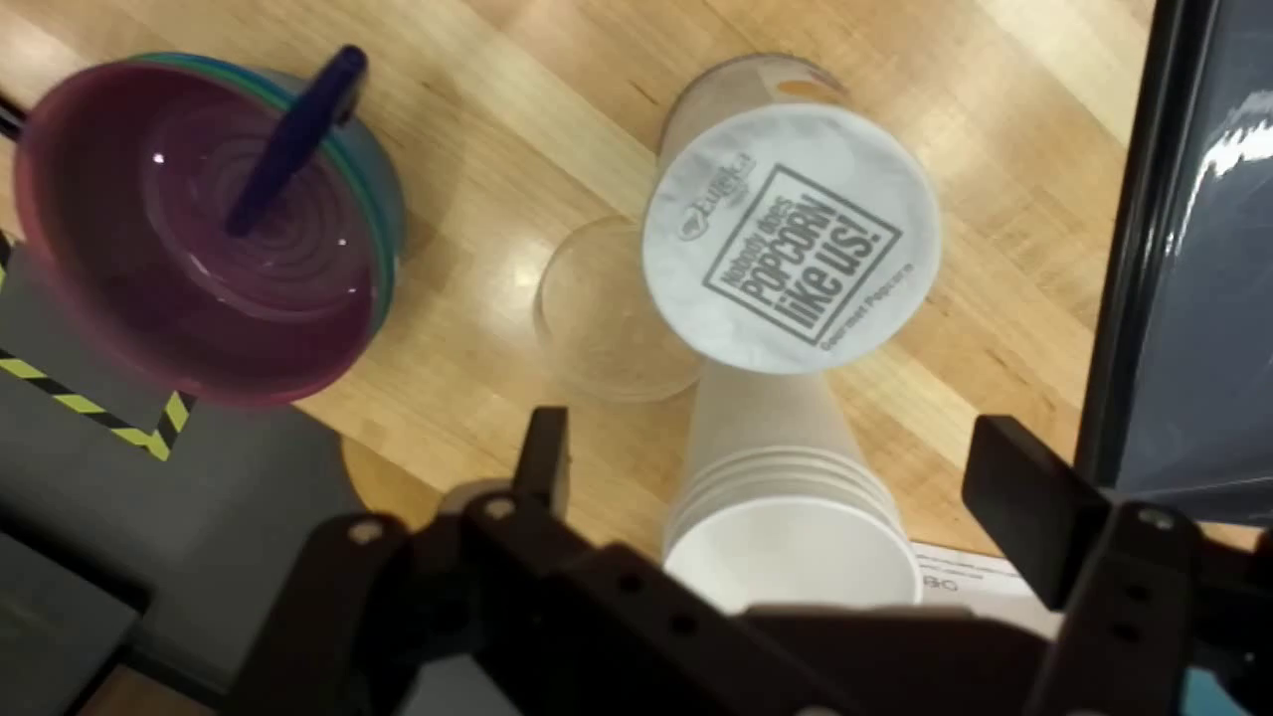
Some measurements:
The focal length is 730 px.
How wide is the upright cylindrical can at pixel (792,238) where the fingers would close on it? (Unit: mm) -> My estimate is 75 mm.
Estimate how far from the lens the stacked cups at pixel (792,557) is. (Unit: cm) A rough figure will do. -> Roughly 22 cm from the viewpoint.
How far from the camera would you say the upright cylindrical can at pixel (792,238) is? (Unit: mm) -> 189 mm, roughly.
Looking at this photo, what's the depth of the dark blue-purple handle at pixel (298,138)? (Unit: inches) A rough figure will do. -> The camera is 8 in from the dark blue-purple handle at pixel (298,138).
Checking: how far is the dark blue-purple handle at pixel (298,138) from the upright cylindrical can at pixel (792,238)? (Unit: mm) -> Best guess: 134 mm.
